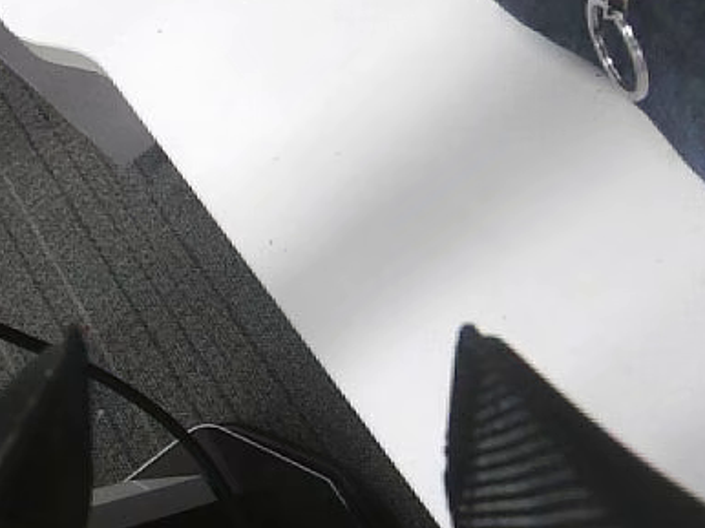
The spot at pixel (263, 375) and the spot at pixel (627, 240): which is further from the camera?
spot at pixel (263, 375)
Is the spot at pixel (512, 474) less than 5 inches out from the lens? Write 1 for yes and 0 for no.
1
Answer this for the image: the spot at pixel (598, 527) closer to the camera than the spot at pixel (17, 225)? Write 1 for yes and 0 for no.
1
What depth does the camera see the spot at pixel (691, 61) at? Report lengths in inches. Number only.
10
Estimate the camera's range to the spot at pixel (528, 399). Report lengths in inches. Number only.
4
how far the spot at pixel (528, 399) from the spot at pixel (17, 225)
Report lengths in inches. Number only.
54
